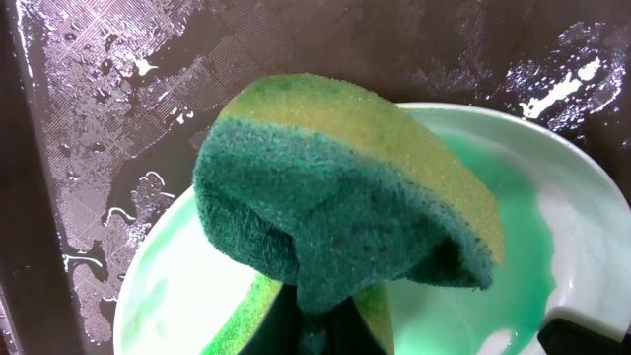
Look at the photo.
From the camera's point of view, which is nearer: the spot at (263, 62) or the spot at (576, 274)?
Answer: the spot at (263, 62)
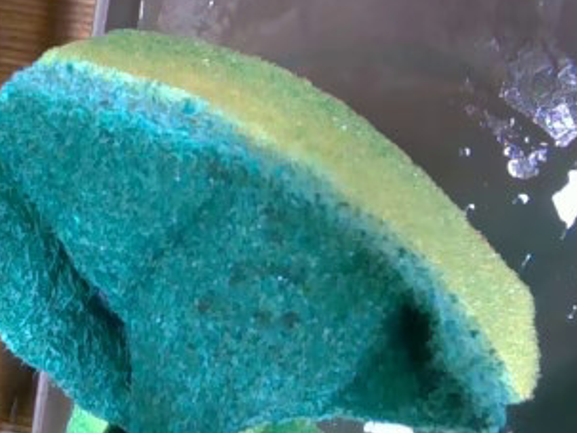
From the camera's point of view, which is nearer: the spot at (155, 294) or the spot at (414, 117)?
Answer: the spot at (155, 294)
